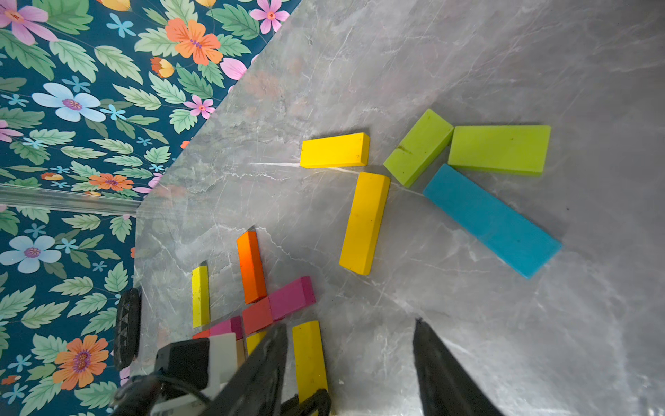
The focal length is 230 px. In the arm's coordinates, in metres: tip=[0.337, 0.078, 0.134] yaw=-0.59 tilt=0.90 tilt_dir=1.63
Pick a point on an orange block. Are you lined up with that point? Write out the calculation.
Orange block: pixel (248, 243)
Spot straight below the gripper: (432, 297)
Offset right in the image ≈ -0.243 m
Offset up in the image ≈ 0.045 m
Image right, in the arm's axes = (cos(yaw), sin(yaw)) = (cos(-0.59), sin(-0.59)) = (0.831, -0.556)
Image up, in the arm's axes = (-sin(yaw), cos(yaw)) = (0.556, 0.831)
Move = offset right × image right + offset up × image up = -0.243 × (0.831, -0.556) + 0.045 × (0.556, 0.831) = (-0.177, 0.173) m
Goal = tip + move = (0.337, 0.078) + (-0.177, 0.173) = (0.160, 0.251) m
Distance to move = √((-0.177)² + 0.173²) = 0.248 m
Lined up (within 0.02 m)? 0.248 ≥ 0.02, so no
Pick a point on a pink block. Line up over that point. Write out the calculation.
Pink block: pixel (294, 296)
Spot straight below the gripper: (432, 297)
Offset right in the image ≈ -0.147 m
Offset up in the image ≈ -0.012 m
Image right, in the arm's axes = (cos(yaw), sin(yaw)) = (cos(-0.59), sin(-0.59)) = (0.831, -0.556)
Image up, in the arm's axes = (-sin(yaw), cos(yaw)) = (0.556, 0.831)
Move = offset right × image right + offset up × image up = -0.147 × (0.831, -0.556) + (-0.012) × (0.556, 0.831) = (-0.129, 0.072) m
Goal = tip + move = (0.337, 0.078) + (-0.129, 0.072) = (0.208, 0.150) m
Distance to move = √((-0.129)² + 0.072²) = 0.148 m
Lined up before moving (within 0.02 m)? 0.148 ≥ 0.02, so no
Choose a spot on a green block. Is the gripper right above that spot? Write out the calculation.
Green block: pixel (428, 137)
Spot straight below the gripper: (432, 297)
Offset right in the image ≈ 0.009 m
Offset up in the image ≈ 0.123 m
Image right, in the arm's axes = (cos(yaw), sin(yaw)) = (cos(-0.59), sin(-0.59)) = (0.831, -0.556)
Image up, in the arm's axes = (-sin(yaw), cos(yaw)) = (0.556, 0.831)
Move = offset right × image right + offset up × image up = 0.009 × (0.831, -0.556) + 0.123 × (0.556, 0.831) = (0.076, 0.097) m
Goal = tip + move = (0.337, 0.078) + (0.076, 0.097) = (0.413, 0.175) m
Distance to move = √(0.076² + 0.097²) = 0.123 m
Lined up (within 0.02 m)? 0.123 ≥ 0.02, so no
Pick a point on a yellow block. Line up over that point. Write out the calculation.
Yellow block: pixel (370, 197)
Spot straight below the gripper: (432, 297)
Offset right in the image ≈ -0.047 m
Offset up in the image ≈ 0.083 m
Image right, in the arm's axes = (cos(yaw), sin(yaw)) = (cos(-0.59), sin(-0.59)) = (0.831, -0.556)
Image up, in the arm's axes = (-sin(yaw), cos(yaw)) = (0.556, 0.831)
Move = offset right × image right + offset up × image up = -0.047 × (0.831, -0.556) + 0.083 × (0.556, 0.831) = (0.007, 0.095) m
Goal = tip + move = (0.337, 0.078) + (0.007, 0.095) = (0.344, 0.173) m
Distance to move = √(0.007² + 0.095²) = 0.095 m
Lined up before moving (within 0.02 m)? 0.095 ≥ 0.02, so no
